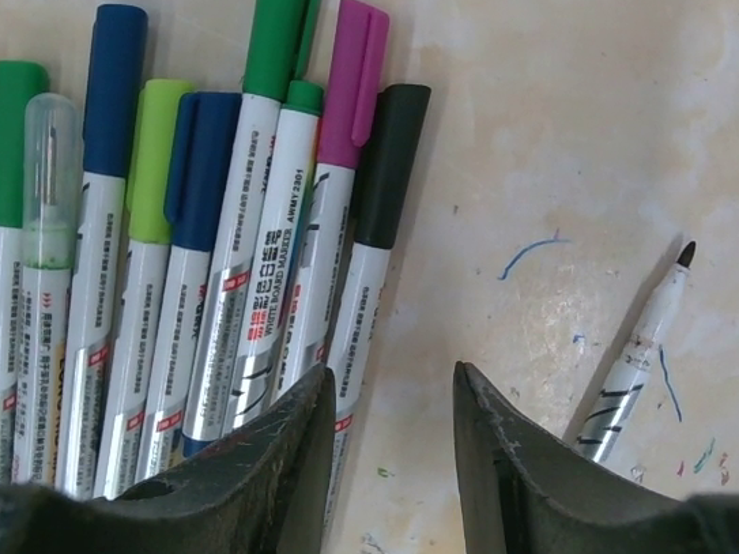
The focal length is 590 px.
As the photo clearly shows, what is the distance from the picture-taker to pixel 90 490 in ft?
0.571

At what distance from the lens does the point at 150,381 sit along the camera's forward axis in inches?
6.59

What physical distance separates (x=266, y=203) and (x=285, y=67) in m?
0.035

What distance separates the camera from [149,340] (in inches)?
6.48

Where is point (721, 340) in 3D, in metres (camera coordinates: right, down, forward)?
(0.101, 0.018, 0.160)

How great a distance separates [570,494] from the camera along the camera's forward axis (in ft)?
0.228

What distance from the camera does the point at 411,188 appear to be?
161mm

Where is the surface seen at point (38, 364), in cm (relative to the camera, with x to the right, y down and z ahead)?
(-9.0, 2.4, 16.6)

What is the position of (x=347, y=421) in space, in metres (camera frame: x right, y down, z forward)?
(-0.006, 0.041, 0.169)

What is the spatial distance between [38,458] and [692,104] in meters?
0.206

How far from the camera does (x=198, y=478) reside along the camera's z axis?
0.255 ft

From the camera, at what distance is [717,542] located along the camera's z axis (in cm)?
3.1

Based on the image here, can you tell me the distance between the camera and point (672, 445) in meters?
0.165

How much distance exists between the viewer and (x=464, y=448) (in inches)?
4.80

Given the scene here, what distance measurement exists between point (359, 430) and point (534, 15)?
0.407 feet

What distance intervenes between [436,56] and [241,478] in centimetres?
12.0

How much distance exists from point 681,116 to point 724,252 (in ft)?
0.130

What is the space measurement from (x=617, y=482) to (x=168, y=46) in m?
0.151
